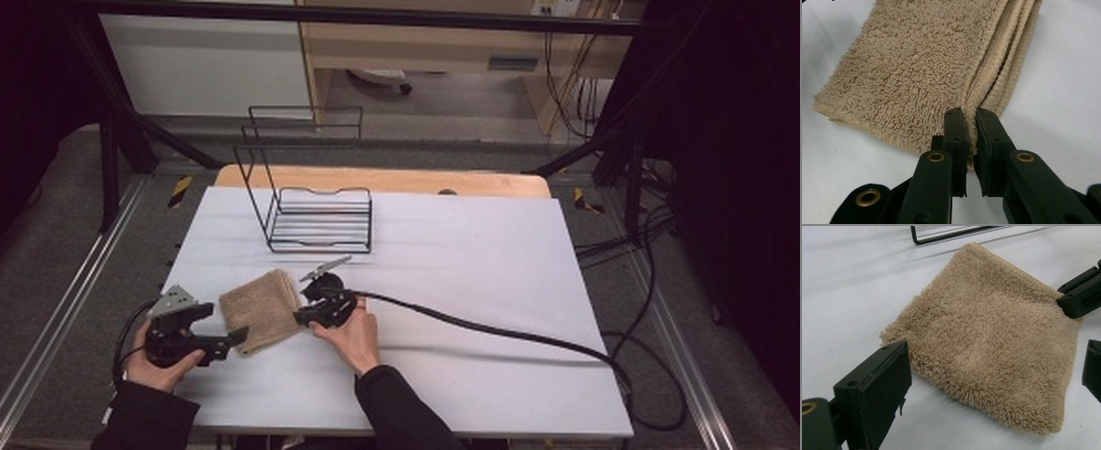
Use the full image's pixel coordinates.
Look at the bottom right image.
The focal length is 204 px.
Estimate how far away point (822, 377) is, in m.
0.132
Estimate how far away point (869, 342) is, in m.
0.150
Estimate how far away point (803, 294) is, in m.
0.167
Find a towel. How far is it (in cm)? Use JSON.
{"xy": [979, 315], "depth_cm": 16.1}
